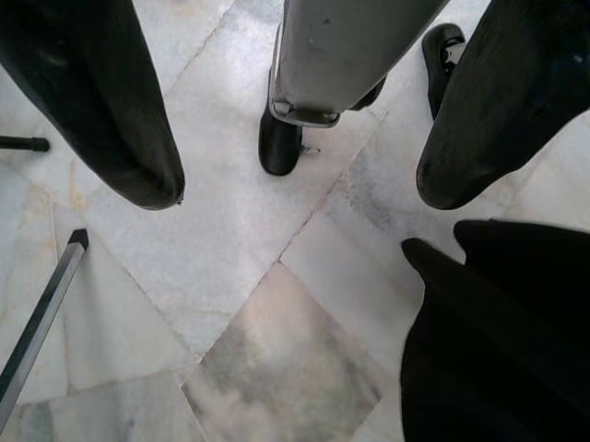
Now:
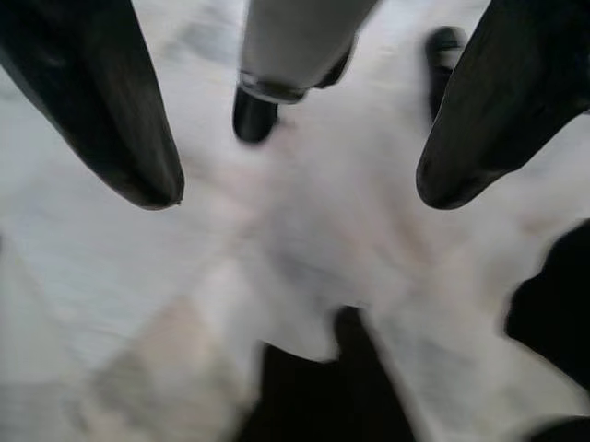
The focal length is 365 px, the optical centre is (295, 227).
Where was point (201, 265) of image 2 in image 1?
[296, 225]
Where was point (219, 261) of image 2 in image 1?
[313, 219]
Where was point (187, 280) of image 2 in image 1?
[285, 242]
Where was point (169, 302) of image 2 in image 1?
[270, 268]
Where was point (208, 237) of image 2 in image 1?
[298, 196]
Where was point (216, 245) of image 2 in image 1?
[307, 203]
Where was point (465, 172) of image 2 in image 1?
on the gripper
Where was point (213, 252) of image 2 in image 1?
[305, 211]
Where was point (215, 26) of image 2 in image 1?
out of view
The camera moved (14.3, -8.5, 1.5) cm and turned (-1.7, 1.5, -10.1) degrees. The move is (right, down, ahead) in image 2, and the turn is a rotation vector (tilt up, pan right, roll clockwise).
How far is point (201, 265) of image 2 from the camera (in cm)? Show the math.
In image 1: (296, 225)
Lens distortion: small
Without the rotation = (296, 225) rotated by (1.7, -1.5, 10.1) degrees = (288, 214)
Parallax in x = 288 - 201 = 87 px
Pixels from centre = 288 - 295 = -7 px
Depth = (focal length · move right - pixels from centre · move ahead) / parallax = (365 · 14.3 - (-7) · 1.5) / 87 = (5219.5 - (-10.5)) / 87 = 5230 / 87 = 60.1 cm
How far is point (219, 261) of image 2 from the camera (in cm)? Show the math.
In image 1: (313, 219)
Lens distortion: small
Without the rotation = (313, 219) rotated by (1.7, -1.5, 10.1) degrees = (306, 211)
Parallax in x = 306 - 219 = 87 px
Pixels from centre = 306 - 295 = 11 px
Depth = (focal length · move right - pixels from centre · move ahead) / parallax = (365 · 14.3 - 11 · 1.5) / 87 = (5219.5 - 16.5) / 87 = 5203 / 87 = 59.8 cm
